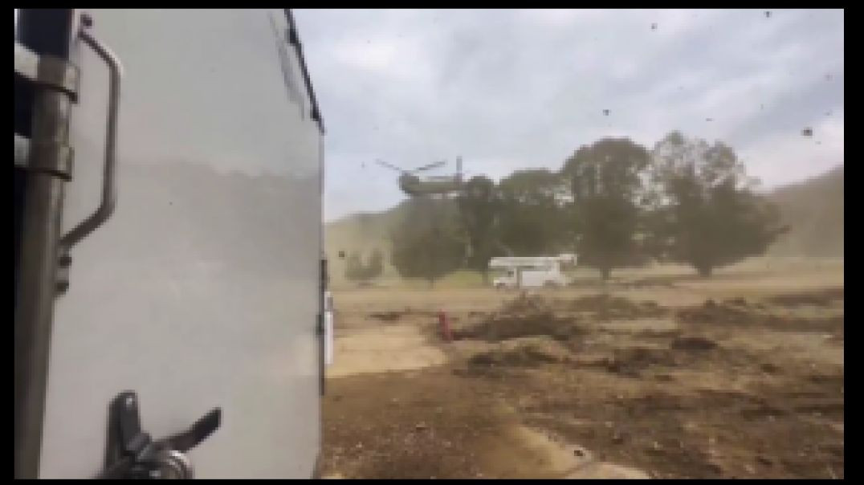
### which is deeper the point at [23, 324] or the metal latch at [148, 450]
the metal latch at [148, 450]

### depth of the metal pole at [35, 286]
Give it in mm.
608 mm

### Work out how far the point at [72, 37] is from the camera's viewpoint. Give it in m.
0.664 m

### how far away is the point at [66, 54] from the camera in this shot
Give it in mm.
658 mm

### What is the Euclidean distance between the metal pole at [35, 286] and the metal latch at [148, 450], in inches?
11.4 in

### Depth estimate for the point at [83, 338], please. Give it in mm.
678 mm

